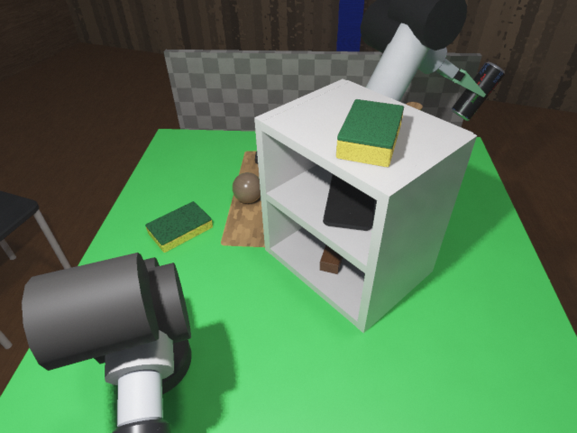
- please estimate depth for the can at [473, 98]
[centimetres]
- 100.3 cm
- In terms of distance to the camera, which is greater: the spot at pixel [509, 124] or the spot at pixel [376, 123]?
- The spot at pixel [509, 124]
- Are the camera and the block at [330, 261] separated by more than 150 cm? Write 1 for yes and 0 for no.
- 0
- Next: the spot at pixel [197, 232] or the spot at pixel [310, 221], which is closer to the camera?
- The spot at pixel [310, 221]
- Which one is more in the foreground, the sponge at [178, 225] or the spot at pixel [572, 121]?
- The sponge at [178, 225]
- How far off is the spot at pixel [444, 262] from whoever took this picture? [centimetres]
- 79.0 cm
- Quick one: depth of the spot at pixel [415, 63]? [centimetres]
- 82.3 cm
